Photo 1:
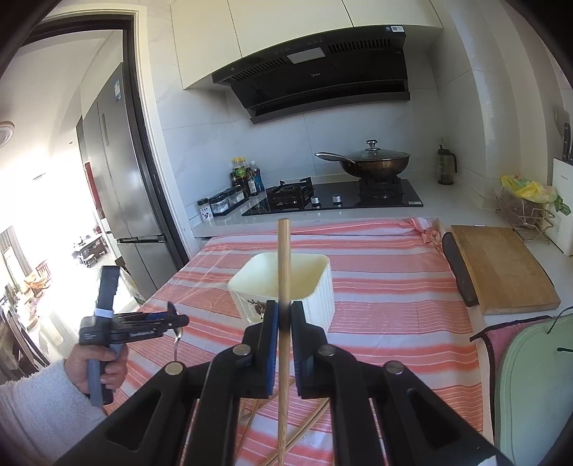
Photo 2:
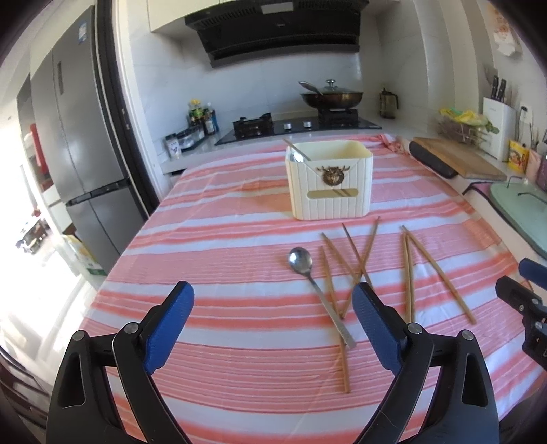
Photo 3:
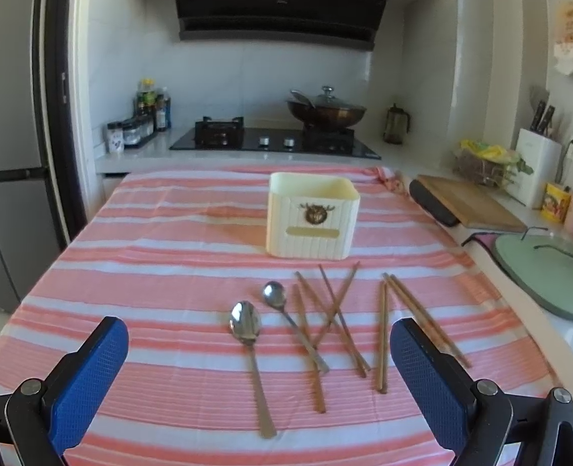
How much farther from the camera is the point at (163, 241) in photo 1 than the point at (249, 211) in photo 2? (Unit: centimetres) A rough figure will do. 59
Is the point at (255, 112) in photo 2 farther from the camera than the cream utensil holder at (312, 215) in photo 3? Yes.
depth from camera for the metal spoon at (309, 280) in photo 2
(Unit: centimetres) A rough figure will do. 30
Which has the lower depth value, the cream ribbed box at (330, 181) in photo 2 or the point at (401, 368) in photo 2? point at (401, 368) in photo 2
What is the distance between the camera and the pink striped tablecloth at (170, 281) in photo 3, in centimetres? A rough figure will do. 48
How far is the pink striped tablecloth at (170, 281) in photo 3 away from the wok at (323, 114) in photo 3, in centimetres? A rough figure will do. 84
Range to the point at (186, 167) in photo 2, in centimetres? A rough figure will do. 84
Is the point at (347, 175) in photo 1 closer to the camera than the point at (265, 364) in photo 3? No.
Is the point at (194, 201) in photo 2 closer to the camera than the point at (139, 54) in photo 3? Yes.
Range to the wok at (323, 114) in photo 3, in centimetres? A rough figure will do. 107
